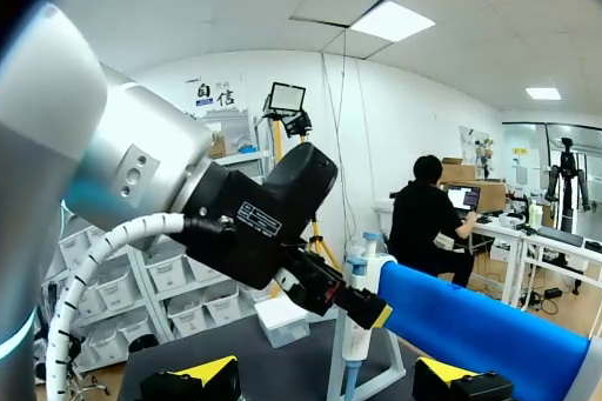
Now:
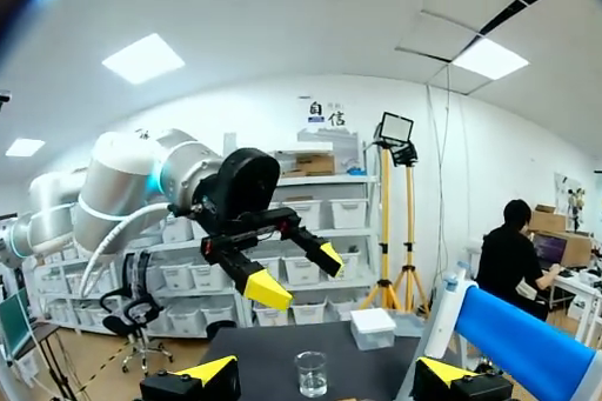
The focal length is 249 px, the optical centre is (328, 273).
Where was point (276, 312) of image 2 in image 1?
[192, 313]
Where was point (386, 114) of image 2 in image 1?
[275, 84]
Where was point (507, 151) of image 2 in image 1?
[408, 109]
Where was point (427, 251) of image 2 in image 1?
[332, 218]
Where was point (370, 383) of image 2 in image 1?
[293, 386]
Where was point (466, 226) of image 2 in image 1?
[370, 187]
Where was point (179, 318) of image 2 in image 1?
[101, 345]
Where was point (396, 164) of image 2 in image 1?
[290, 134]
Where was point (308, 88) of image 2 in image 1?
[195, 70]
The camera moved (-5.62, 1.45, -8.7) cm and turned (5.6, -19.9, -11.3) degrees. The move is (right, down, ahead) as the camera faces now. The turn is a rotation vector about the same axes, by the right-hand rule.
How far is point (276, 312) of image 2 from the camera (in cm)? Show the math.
Same point in image 1: (192, 313)
Lens distortion: too large to triangulate
Depth by eye ≈ 207.6 cm
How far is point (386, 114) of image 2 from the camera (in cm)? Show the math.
Same point in image 1: (275, 84)
Lens distortion: too large to triangulate
Depth by eye ≈ 143.4 cm
